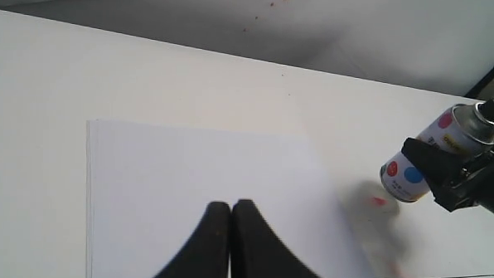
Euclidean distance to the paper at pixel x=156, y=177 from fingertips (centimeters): 33
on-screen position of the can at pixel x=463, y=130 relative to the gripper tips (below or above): above
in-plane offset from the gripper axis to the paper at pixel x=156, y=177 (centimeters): left by 8 / down by 12
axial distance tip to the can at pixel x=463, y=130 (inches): 12
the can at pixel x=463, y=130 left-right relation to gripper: right
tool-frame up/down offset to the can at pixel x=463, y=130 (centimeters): down by 7
